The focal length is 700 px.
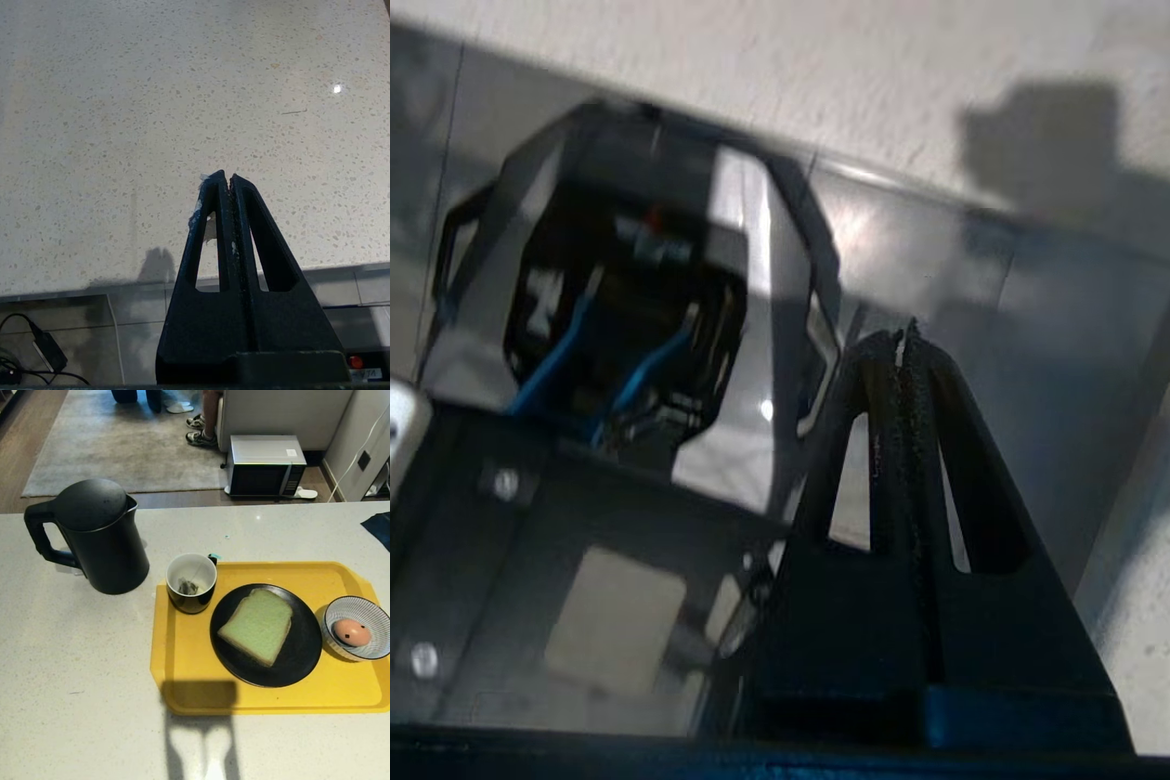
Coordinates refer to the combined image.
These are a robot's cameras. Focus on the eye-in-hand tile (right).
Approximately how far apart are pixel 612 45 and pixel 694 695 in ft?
1.013

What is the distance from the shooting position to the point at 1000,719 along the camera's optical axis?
0.218 ft

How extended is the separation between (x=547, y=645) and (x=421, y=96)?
1.152m

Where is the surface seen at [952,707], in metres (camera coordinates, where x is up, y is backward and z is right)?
(-0.031, -0.067, 0.017)

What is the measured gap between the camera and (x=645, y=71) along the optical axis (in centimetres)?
33.2

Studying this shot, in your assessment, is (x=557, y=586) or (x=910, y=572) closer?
(x=910, y=572)

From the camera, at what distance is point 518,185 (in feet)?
3.105

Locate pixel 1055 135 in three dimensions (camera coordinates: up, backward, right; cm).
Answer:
(11.6, -30.9, 12.6)

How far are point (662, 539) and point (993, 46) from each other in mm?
276

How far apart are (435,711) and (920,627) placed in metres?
0.331

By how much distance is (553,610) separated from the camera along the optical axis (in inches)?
13.39

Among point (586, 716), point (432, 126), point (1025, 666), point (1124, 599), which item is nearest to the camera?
point (1025, 666)

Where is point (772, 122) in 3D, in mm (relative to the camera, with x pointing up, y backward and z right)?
(126, -329, -3)

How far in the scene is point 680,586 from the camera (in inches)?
13.36

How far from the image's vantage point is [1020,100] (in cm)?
30.7

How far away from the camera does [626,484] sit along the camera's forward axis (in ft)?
1.159

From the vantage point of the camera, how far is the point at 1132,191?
0.310m

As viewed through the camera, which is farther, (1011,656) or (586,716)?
(586,716)

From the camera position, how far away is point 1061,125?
307 mm

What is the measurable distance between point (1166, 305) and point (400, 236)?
1.248 m

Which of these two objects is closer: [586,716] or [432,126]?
[586,716]

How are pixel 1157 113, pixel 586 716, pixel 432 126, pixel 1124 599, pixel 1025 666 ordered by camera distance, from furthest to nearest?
1. pixel 432 126
2. pixel 1124 599
3. pixel 586 716
4. pixel 1157 113
5. pixel 1025 666

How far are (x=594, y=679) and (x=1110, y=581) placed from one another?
0.275m
